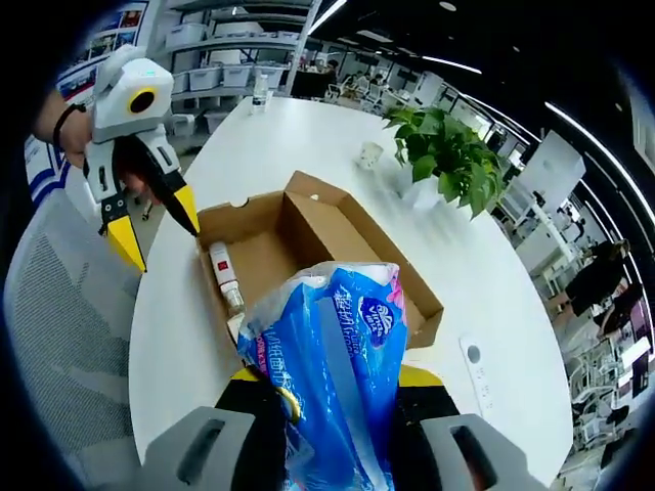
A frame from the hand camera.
Query: camera distance: the point at column 409, row 356 less than the point at column 325, row 146? Answer yes or no.
Result: yes
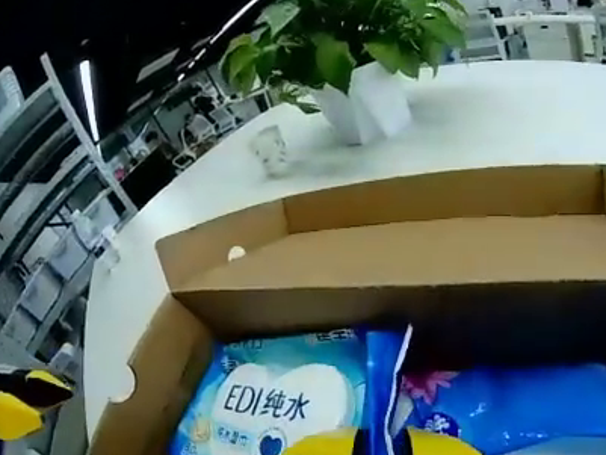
Query: camera distance: the point at column 342, row 44 less than the point at column 597, row 70? Answer yes or no.
Result: yes
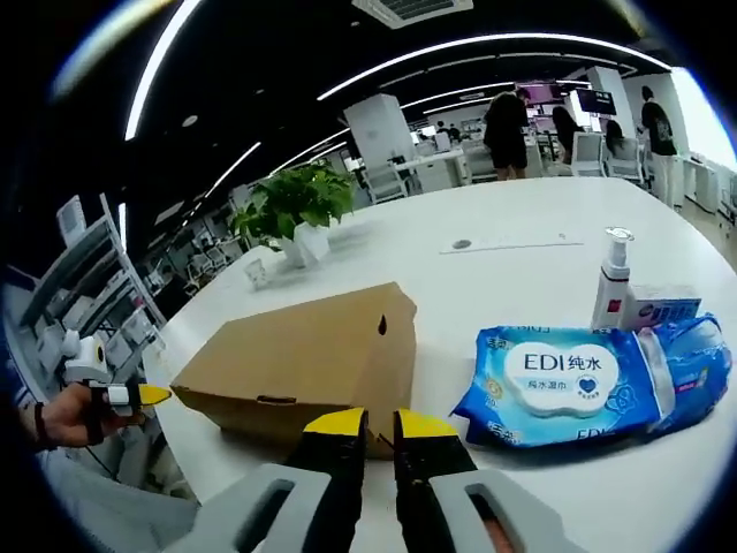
Query: camera distance: the point at column 418, row 160 less than the point at column 364, row 118? Answer yes or no.
Result: yes
